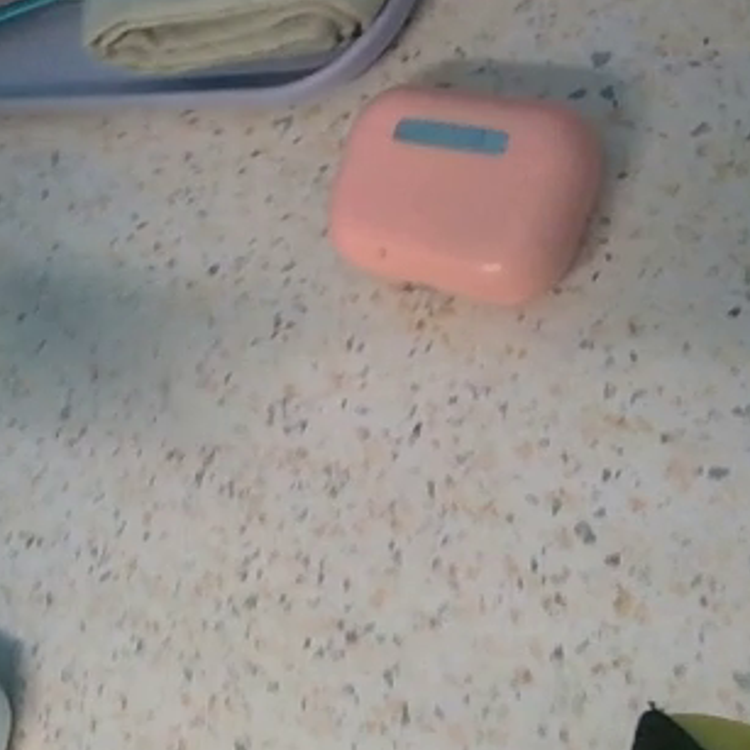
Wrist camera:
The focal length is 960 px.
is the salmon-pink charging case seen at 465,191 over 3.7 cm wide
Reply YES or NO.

YES

